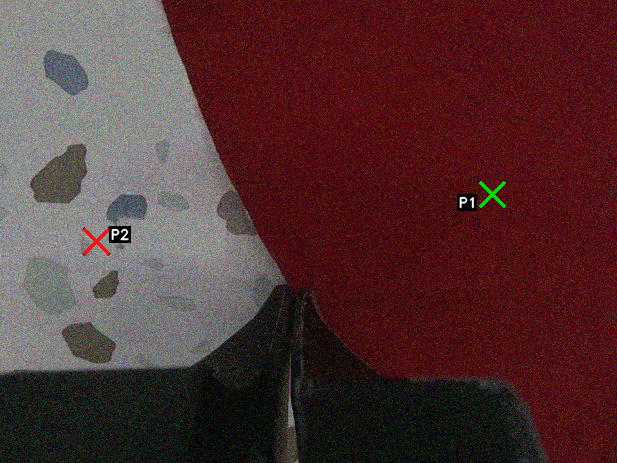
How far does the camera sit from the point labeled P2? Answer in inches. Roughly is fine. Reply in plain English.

Seen from the camera, the point labeled P2 lies at a depth of 6 inches.

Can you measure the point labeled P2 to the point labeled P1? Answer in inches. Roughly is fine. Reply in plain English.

The segment joining the point labeled P2 and the point labeled P1 has a length of 6 inches.

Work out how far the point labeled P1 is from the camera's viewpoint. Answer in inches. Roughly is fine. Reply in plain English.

Relative to the camera, the point labeled P1 sits at a depth of 6 inches.

